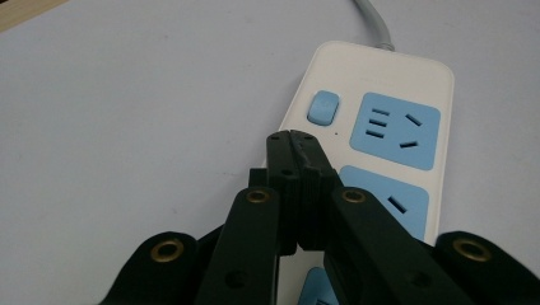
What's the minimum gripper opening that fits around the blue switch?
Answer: 1.2 cm
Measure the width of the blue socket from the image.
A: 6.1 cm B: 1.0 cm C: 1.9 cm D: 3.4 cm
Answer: D
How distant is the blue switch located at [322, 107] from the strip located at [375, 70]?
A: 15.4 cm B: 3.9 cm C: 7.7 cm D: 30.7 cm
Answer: B
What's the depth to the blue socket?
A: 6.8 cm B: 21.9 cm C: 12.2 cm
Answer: C
